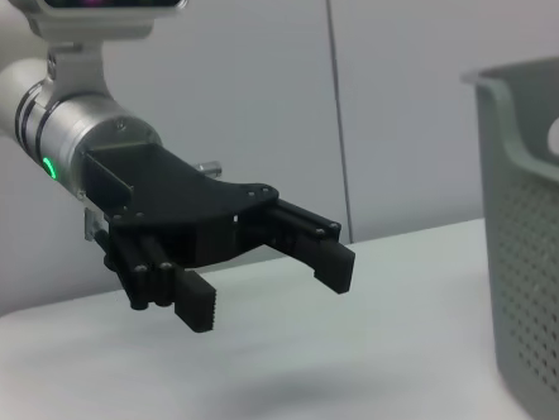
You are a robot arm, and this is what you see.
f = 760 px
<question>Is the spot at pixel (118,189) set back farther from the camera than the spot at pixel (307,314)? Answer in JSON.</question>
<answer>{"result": false}</answer>
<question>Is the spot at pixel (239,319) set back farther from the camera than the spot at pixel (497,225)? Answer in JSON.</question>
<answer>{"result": true}</answer>
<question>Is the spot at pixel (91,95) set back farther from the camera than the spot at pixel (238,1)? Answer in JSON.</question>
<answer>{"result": false}</answer>
